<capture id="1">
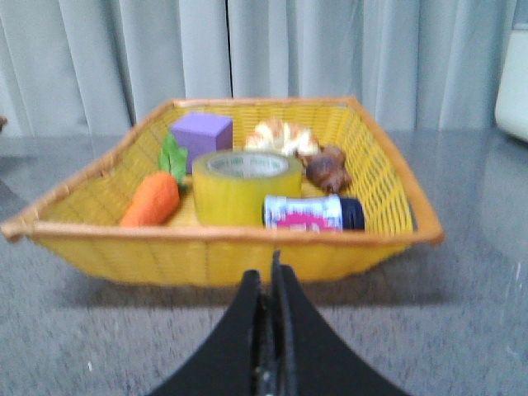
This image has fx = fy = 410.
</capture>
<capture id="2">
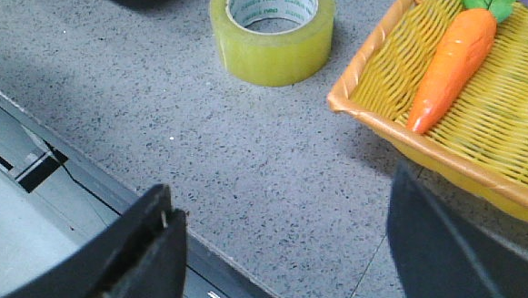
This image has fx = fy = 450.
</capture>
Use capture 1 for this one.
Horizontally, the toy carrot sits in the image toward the left.
